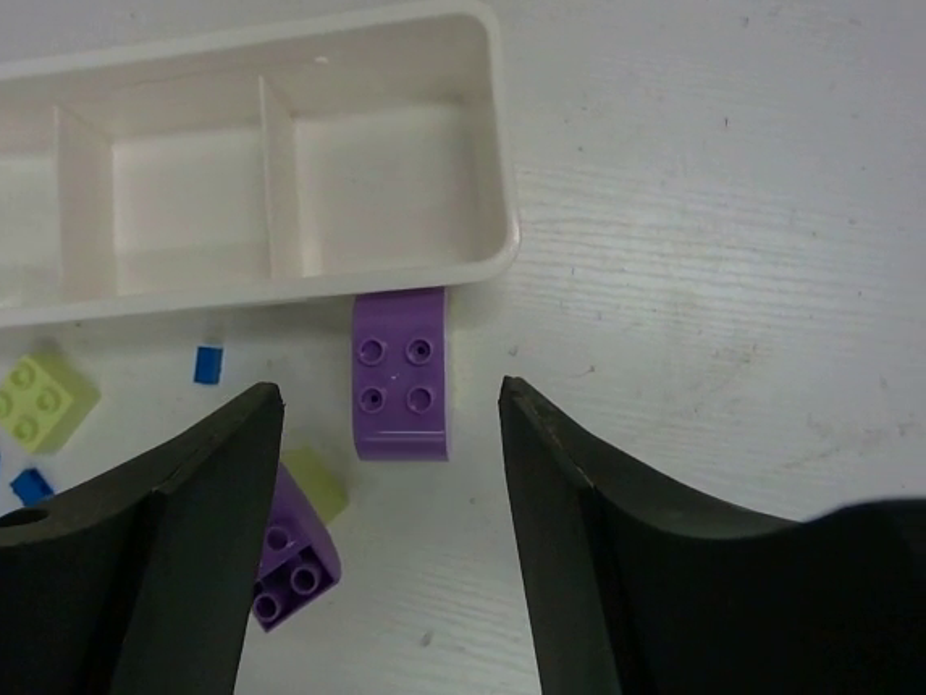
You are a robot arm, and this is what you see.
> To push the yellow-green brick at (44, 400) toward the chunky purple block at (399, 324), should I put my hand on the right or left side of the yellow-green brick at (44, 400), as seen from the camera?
left
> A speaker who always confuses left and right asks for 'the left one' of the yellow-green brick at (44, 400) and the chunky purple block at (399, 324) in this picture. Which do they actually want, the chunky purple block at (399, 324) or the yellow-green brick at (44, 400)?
the chunky purple block
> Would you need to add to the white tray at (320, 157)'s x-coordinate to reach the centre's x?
yes
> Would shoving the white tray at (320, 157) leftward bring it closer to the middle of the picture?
no
